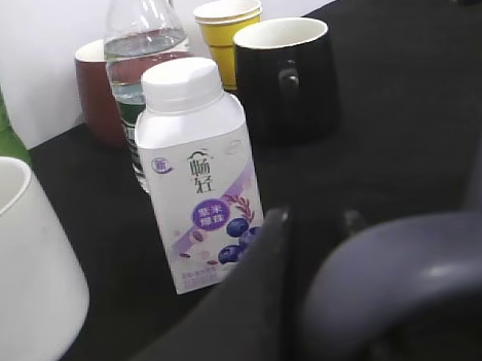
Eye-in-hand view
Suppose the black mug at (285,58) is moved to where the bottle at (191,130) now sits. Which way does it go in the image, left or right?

left

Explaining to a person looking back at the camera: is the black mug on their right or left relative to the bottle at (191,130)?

left

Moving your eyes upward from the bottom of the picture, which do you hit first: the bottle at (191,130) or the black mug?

the bottle

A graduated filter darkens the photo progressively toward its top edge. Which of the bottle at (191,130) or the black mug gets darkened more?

the black mug

